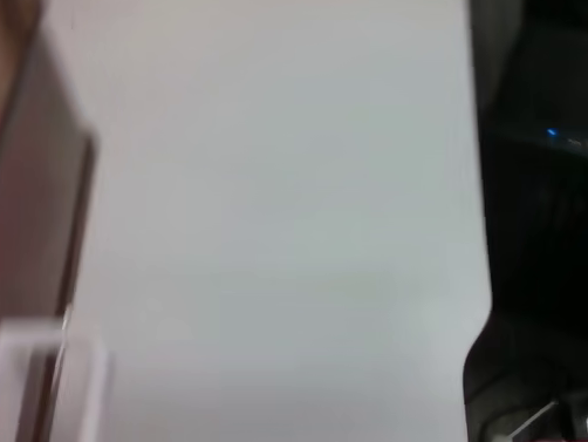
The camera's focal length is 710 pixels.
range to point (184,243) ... 514 mm
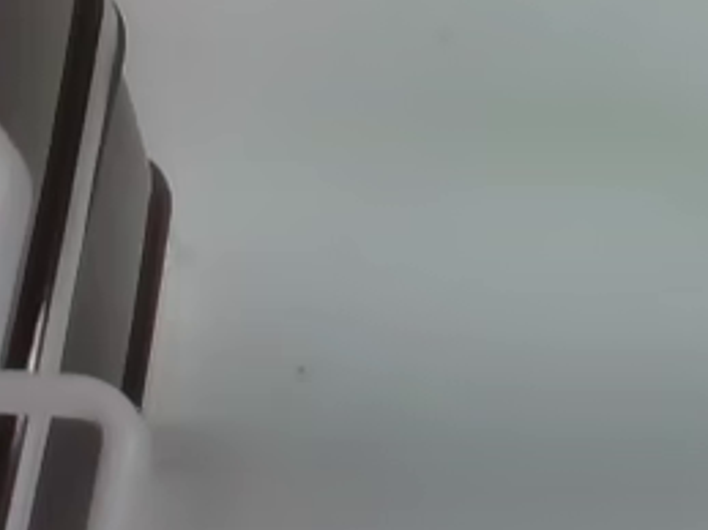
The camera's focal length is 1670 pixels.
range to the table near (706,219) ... 439 mm
